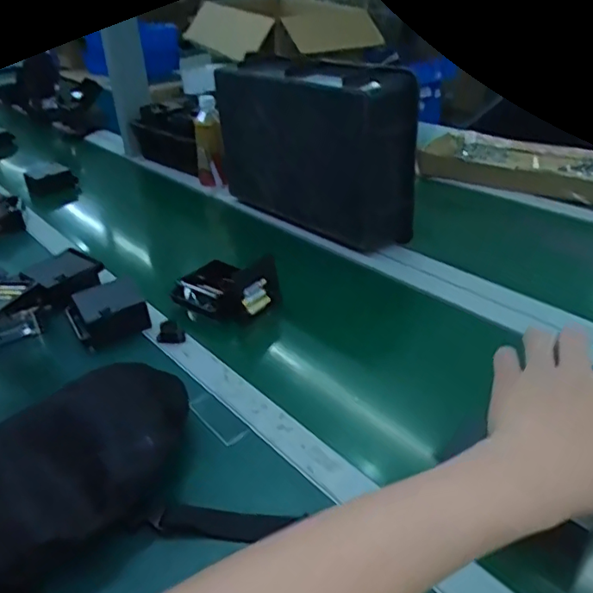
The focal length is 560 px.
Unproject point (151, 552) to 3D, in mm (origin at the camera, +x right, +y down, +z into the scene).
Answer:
(-125, 221, 488)

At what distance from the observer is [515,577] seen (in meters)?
0.493

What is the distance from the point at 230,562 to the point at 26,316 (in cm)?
63.1

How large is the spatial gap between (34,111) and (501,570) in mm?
2395

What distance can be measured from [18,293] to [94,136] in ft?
5.033

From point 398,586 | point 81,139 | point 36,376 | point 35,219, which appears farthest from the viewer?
point 81,139

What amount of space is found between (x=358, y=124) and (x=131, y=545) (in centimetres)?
63.0

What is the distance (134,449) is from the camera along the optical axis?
1.631 ft

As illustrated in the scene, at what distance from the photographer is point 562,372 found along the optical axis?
394mm

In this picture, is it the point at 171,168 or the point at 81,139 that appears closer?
the point at 171,168

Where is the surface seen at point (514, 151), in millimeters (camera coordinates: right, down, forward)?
(530, -354, 1376)

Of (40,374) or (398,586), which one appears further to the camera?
(40,374)

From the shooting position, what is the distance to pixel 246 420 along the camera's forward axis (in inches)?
23.81

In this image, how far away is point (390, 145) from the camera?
839 mm

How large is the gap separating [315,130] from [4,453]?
26.36 inches

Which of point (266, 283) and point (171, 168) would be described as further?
point (171, 168)

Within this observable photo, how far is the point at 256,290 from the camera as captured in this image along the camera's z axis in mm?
796

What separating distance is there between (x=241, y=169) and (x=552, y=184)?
635 millimetres

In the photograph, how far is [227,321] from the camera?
783 mm

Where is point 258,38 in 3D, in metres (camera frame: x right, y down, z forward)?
(-0.165, -1.111, 2.429)

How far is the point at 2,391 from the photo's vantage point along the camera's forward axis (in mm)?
733

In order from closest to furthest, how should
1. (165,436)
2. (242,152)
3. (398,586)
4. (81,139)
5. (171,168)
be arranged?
(398,586), (165,436), (242,152), (171,168), (81,139)

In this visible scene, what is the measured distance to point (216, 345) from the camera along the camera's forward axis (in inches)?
30.77
